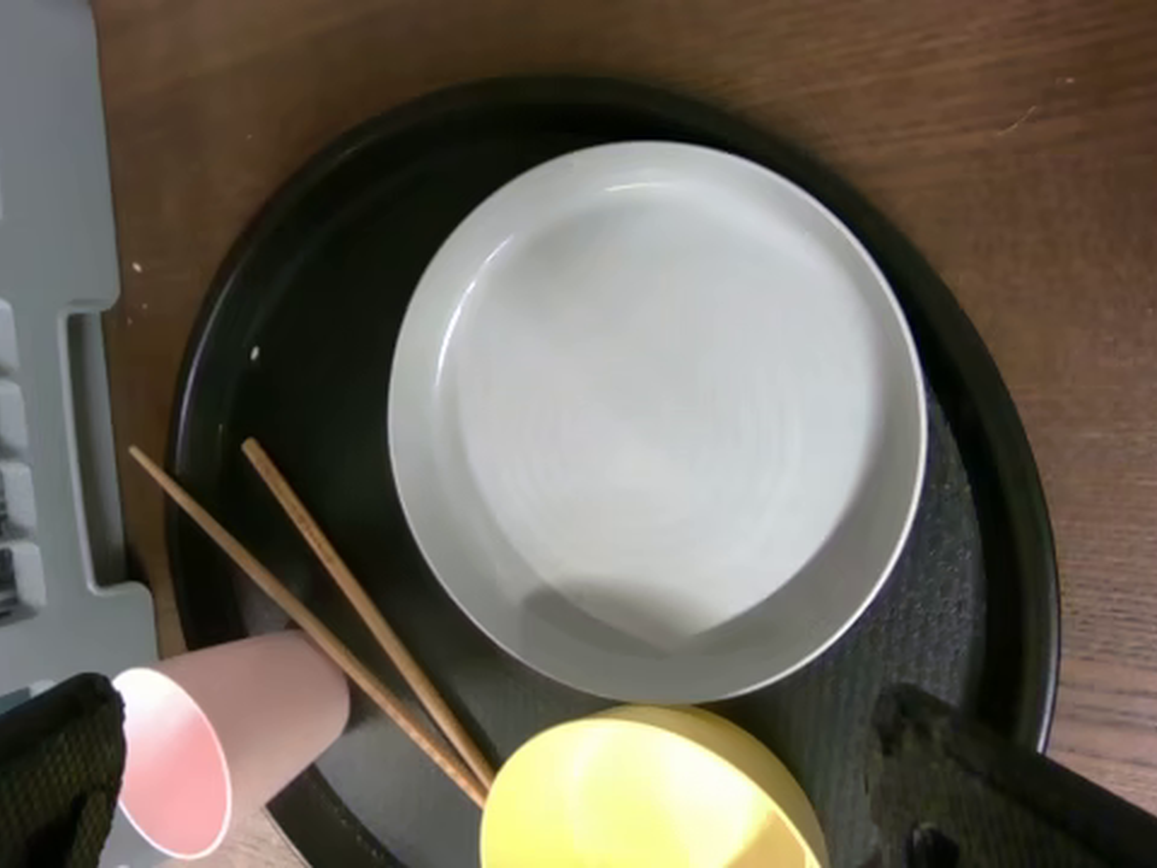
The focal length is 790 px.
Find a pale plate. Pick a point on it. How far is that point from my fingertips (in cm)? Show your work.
Where the fingertips would meet: at (488, 719), depth: about 9.5 cm
Pale plate: at (659, 384), depth: about 27.2 cm
Forward = object depth - fingertip depth = 27.2 - 9.5 = 17.7 cm
Right of the fingertips: about 5.9 cm
Down from the fingertips: about -5.1 cm
Total distance = sqrt(forward^2 + right^2 + down^2) = sqrt(17.7^2 + 5.9^2 + (-5.1)^2) = 19.3 cm
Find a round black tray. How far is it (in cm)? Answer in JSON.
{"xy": [285, 377], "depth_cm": 36.3}
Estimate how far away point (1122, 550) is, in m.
0.216
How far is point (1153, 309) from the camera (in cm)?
20.7
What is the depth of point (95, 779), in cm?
8.9
